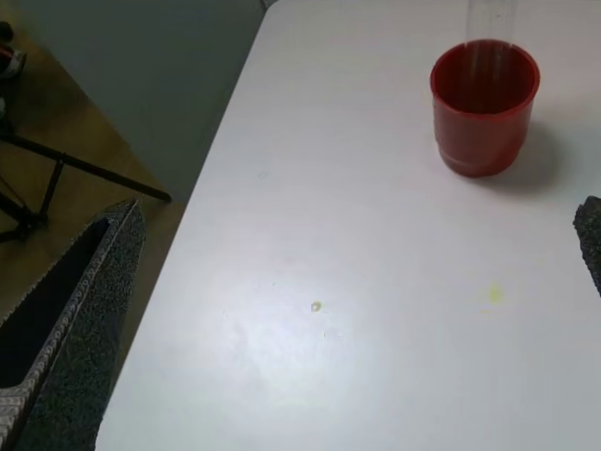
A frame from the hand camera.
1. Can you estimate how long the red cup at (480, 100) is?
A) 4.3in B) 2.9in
A) 4.3in
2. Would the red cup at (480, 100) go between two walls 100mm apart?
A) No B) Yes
B) Yes
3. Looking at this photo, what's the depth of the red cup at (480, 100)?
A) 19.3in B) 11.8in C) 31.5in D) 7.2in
A) 19.3in
